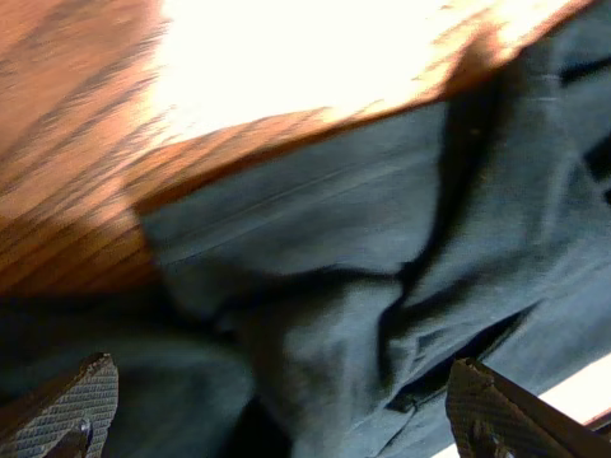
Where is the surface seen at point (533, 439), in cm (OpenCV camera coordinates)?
(3.6, 3.3, 6.6)

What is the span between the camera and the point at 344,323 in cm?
14.2

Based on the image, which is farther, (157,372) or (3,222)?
(157,372)

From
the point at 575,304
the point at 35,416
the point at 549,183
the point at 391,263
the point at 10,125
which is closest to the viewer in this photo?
the point at 35,416

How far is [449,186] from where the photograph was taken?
14.2cm

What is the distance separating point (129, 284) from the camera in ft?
0.45

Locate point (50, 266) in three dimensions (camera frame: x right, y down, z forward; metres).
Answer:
(-0.079, 0.012, 0.123)

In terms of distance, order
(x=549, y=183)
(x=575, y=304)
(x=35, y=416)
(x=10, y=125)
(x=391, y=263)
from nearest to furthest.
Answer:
(x=35, y=416) → (x=10, y=125) → (x=549, y=183) → (x=391, y=263) → (x=575, y=304)

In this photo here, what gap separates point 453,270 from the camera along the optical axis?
0.14 m

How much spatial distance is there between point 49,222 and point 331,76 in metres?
0.09

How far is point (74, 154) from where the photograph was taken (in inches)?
4.24

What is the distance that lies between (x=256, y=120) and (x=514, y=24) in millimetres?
86

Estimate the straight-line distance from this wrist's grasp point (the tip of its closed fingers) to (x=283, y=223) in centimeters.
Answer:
5.3

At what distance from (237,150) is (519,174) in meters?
0.08

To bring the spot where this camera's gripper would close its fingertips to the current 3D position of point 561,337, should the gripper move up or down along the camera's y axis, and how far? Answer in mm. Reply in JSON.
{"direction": "down", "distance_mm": 32}

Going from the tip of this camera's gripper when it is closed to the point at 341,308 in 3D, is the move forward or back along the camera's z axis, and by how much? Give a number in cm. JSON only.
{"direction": "forward", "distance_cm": 4.4}

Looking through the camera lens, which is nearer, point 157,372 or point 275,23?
point 275,23

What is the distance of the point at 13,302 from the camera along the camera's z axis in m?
0.13

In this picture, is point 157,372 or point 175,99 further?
point 157,372

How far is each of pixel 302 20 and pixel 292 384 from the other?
0.371 feet

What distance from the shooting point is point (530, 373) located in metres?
0.26

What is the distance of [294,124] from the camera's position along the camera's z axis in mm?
125

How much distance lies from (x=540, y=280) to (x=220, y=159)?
0.341 feet

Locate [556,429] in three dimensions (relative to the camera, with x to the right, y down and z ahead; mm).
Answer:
(38, 31, 64)

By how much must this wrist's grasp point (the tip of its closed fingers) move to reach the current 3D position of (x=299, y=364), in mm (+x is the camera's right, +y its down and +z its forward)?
(4, 12, 44)

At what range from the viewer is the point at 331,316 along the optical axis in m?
0.14
